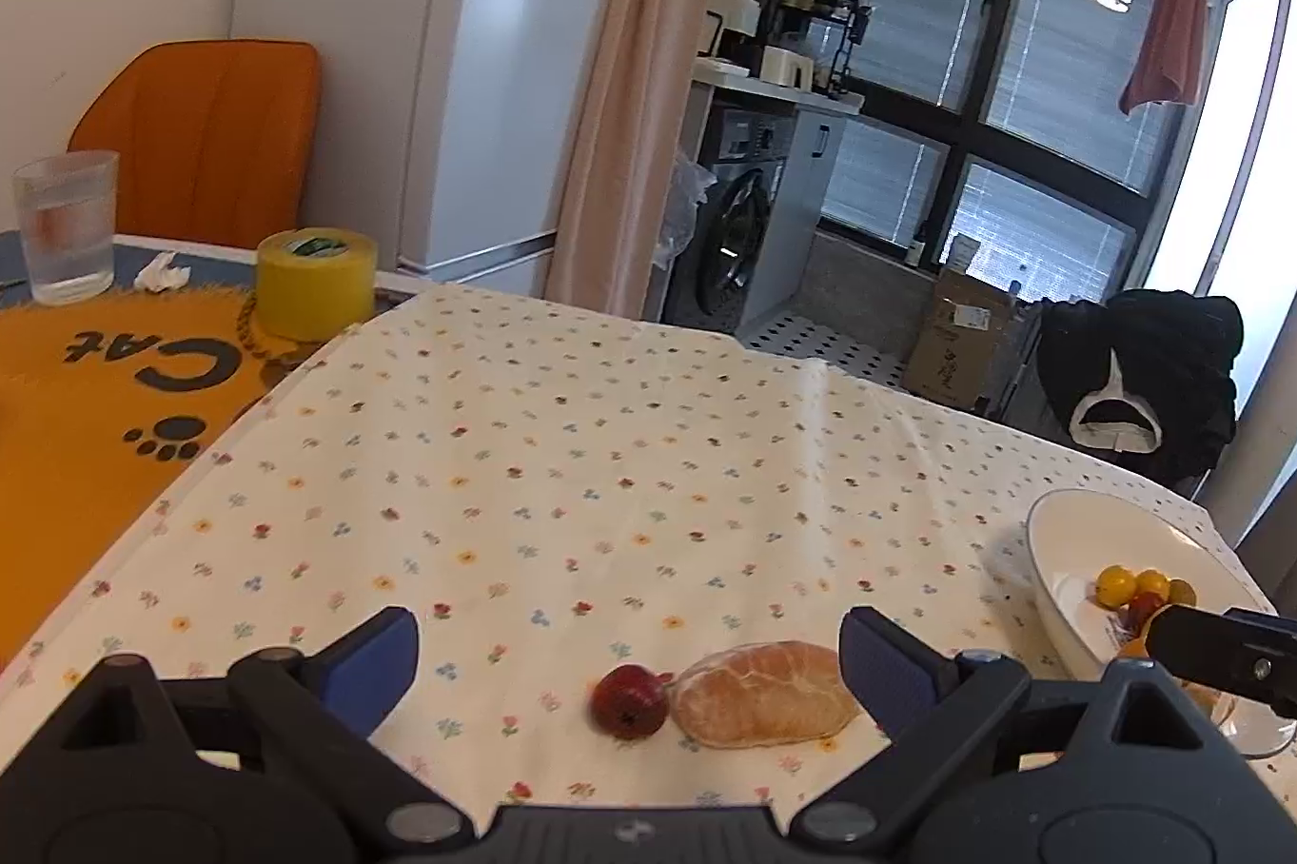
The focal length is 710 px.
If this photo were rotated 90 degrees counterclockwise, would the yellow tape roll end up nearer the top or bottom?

bottom

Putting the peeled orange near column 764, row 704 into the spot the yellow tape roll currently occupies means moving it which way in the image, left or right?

left

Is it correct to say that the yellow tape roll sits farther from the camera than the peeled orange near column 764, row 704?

yes

